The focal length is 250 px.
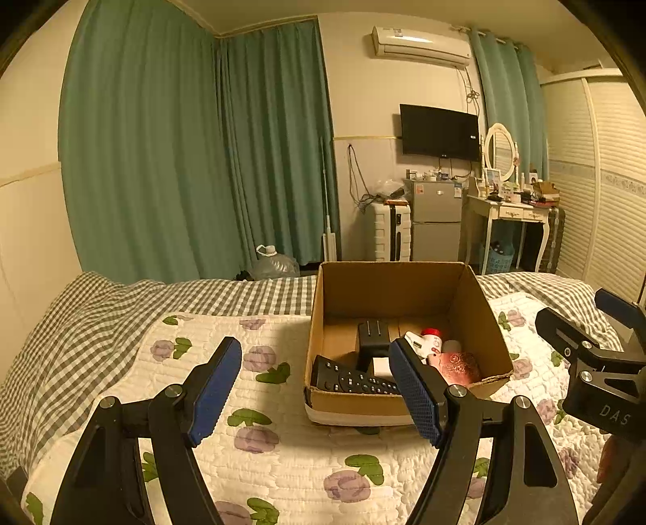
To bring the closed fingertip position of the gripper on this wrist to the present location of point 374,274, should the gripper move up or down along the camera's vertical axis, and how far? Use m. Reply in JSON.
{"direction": "up", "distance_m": 0.037}

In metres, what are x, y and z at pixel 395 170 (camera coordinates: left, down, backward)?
(-0.675, -0.874, -1.850)

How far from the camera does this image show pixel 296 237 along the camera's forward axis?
222.3cm

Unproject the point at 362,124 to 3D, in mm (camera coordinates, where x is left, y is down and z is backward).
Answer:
(-406, -1251, -1749)

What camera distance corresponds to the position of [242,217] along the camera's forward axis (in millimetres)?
2146

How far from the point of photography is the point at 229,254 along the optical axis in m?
2.03

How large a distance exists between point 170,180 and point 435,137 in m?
1.96

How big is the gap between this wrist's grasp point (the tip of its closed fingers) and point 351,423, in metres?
0.17

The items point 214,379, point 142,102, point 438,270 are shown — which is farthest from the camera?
point 142,102

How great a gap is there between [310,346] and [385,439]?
15.0 cm

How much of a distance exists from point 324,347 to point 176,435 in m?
0.31

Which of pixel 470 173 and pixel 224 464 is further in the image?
pixel 470 173

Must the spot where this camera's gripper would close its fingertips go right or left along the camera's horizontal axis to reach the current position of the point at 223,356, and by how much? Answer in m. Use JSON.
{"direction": "left", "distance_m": 0.036}

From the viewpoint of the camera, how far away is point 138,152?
923 mm

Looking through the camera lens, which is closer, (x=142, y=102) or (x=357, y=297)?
(x=357, y=297)

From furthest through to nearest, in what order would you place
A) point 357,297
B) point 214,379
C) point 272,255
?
point 272,255 > point 357,297 > point 214,379

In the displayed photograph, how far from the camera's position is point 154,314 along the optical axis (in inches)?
16.36

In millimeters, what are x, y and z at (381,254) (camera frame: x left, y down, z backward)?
(-486, -154, -1725)

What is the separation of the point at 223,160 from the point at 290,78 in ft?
3.12

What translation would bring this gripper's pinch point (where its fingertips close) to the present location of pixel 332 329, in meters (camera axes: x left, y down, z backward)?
(-0.029, 0.048, -0.246)

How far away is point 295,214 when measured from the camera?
2.13 meters

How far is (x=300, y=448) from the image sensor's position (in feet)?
0.76

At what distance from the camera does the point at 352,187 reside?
1972mm

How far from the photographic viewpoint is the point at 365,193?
77.64 inches

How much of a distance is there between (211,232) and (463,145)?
216.7 cm

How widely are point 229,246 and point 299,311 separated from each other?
178.4 centimetres

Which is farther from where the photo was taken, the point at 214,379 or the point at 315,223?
the point at 315,223
